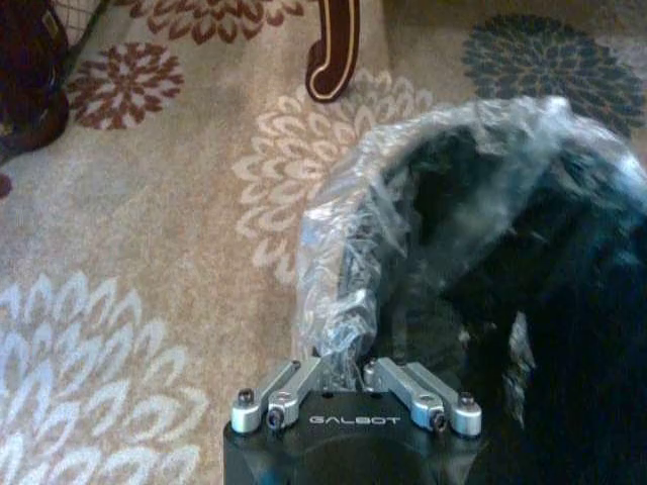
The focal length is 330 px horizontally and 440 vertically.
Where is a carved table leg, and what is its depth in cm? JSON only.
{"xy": [334, 50], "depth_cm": 57.6}
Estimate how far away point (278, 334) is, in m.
0.44
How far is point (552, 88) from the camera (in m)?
0.69
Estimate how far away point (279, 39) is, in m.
0.74
